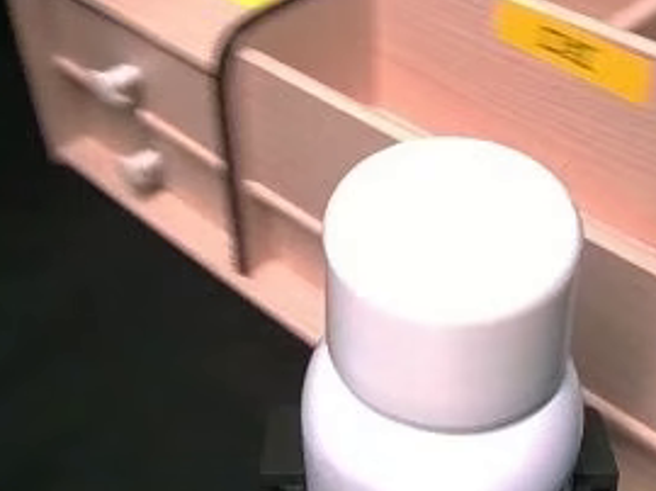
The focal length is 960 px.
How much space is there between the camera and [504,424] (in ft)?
0.416

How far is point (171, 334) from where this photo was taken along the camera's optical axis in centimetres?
31.3

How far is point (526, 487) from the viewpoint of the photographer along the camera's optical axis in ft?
0.424

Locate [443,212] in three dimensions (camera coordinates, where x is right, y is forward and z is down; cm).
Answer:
(1.5, 12.2, -0.4)

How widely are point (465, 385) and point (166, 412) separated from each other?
0.185m

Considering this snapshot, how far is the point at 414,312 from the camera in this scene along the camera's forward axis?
0.372 feet

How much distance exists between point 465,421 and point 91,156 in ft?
0.917

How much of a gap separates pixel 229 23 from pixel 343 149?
0.070 m

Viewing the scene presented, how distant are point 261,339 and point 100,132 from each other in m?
0.116

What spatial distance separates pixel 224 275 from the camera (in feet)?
1.074

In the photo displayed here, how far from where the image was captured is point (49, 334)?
1.036ft

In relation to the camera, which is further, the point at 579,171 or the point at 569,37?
the point at 579,171

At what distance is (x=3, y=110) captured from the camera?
416 millimetres

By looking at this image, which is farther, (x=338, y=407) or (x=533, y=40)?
(x=533, y=40)

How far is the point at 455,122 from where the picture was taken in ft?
0.988

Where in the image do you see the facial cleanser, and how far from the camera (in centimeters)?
(443,397), 12.1 centimeters

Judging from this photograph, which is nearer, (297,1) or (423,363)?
(423,363)

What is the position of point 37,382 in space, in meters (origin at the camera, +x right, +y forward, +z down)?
(-0.087, 0.300, 0.041)
